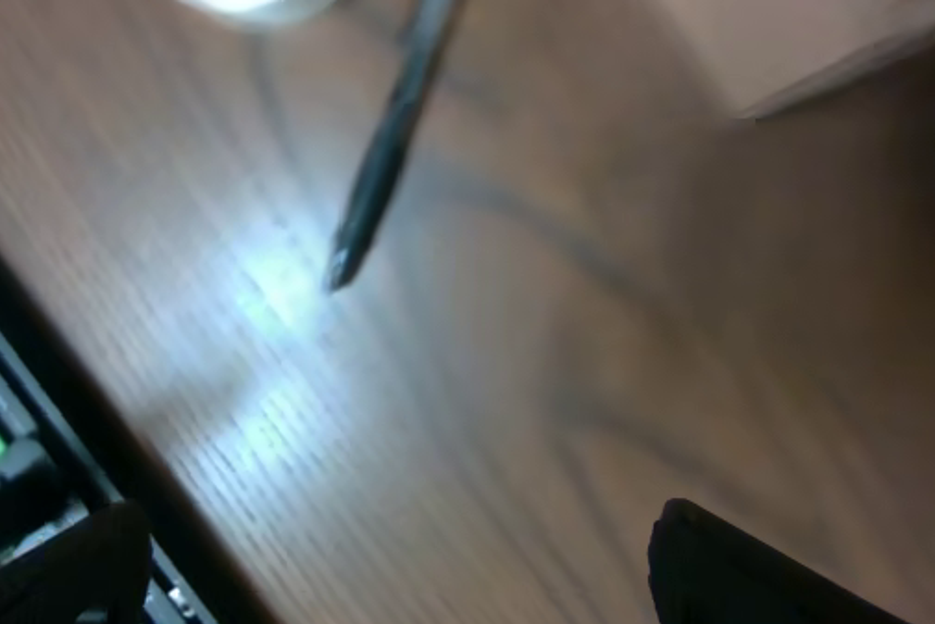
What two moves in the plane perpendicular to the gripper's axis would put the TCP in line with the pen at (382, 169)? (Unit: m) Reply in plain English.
In the gripper's frame, pointing the fingers straight at the pen at (382, 169) calls for a shift of 0.005 m to the left and 0.035 m up.
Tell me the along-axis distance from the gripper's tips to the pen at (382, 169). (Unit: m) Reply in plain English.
The pen at (382, 169) lies ahead of the gripper tips, along the gripper axis, by 0.146 m.
